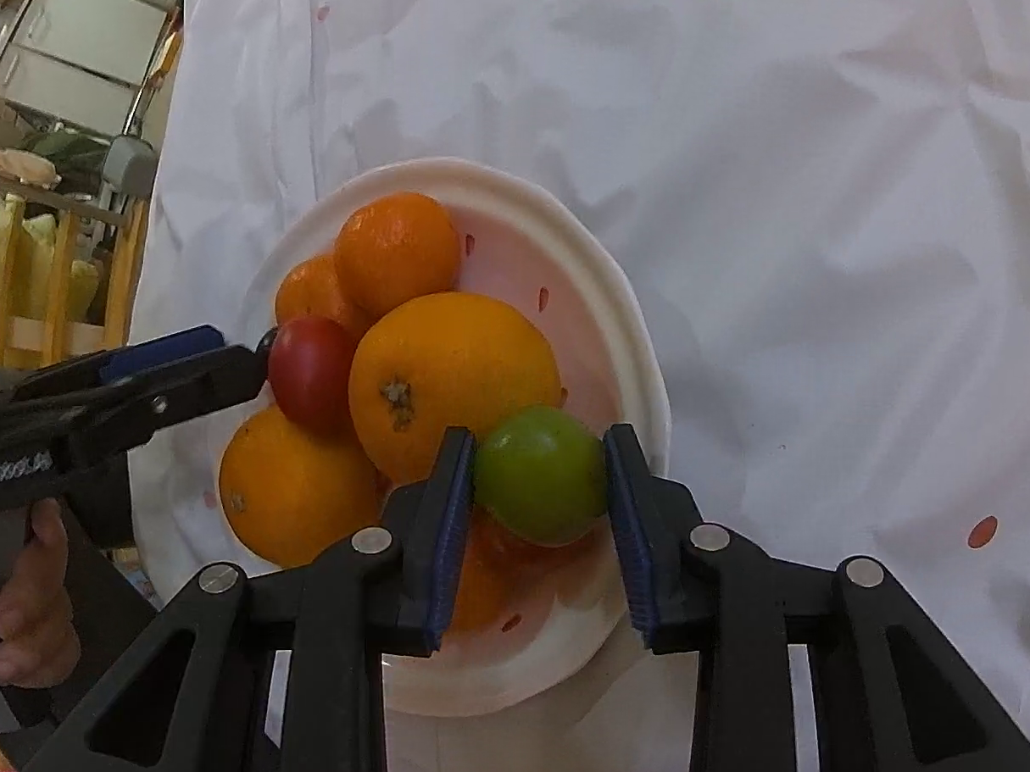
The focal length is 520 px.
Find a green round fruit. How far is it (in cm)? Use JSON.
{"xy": [540, 466], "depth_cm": 10.8}
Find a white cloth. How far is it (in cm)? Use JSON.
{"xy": [903, 172], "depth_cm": 11.9}
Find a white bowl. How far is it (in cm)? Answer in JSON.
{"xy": [531, 256], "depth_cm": 16.5}
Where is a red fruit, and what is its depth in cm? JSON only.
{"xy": [314, 352], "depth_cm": 15.5}
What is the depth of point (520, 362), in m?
0.139
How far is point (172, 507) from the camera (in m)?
0.225
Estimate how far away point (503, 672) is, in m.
0.135
